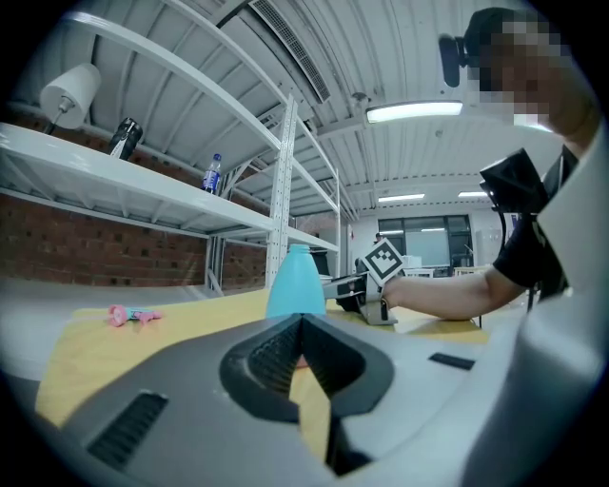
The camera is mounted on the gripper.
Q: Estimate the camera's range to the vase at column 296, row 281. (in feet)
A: roughly 0.5 feet
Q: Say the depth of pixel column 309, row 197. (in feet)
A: roughly 4.0 feet
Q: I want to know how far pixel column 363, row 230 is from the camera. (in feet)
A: roughly 15.4 feet
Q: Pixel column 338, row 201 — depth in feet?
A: roughly 5.0 feet
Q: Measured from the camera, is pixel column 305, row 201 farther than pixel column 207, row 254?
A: yep
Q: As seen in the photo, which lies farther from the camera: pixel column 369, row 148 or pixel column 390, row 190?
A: pixel column 390, row 190
